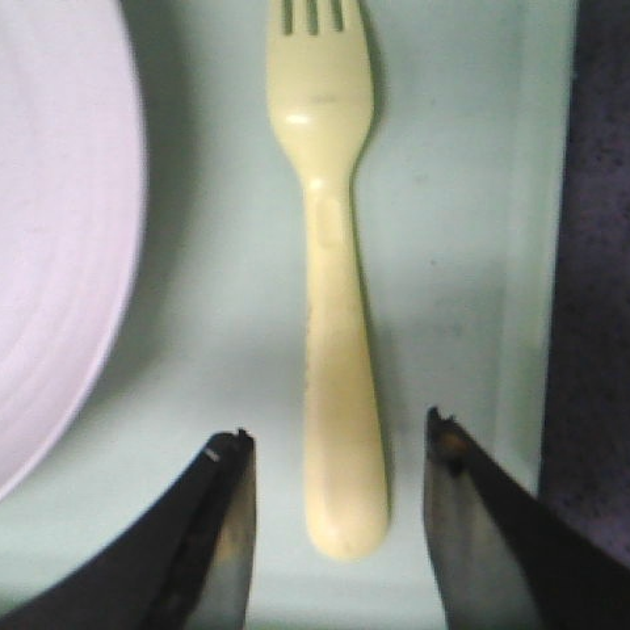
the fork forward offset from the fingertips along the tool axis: 67 millimetres
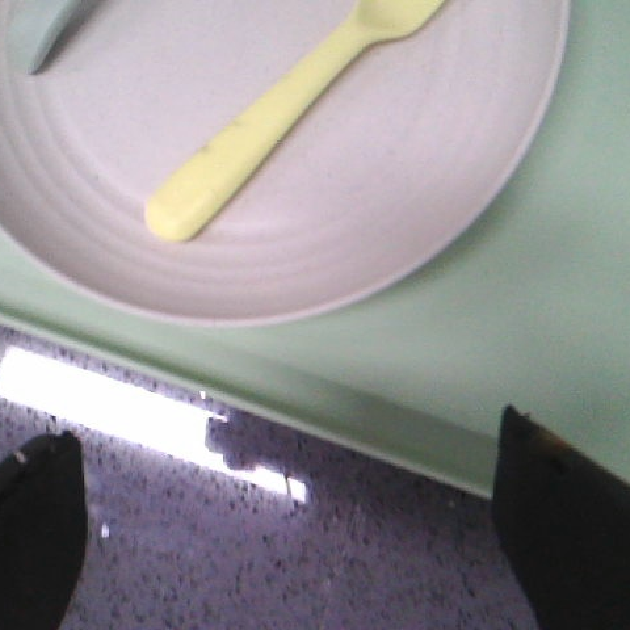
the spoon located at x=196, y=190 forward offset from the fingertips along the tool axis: 138 millimetres
